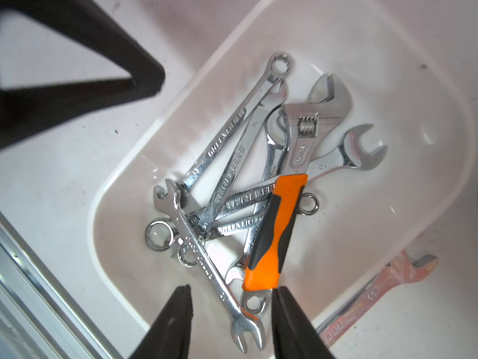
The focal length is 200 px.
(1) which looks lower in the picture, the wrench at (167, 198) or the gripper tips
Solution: The gripper tips are lower in the picture.
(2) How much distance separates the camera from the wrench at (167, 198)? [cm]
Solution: The range from the camera to the wrench at (167, 198) is 19.9 cm.
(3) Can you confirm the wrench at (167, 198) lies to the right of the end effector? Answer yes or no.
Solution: No.
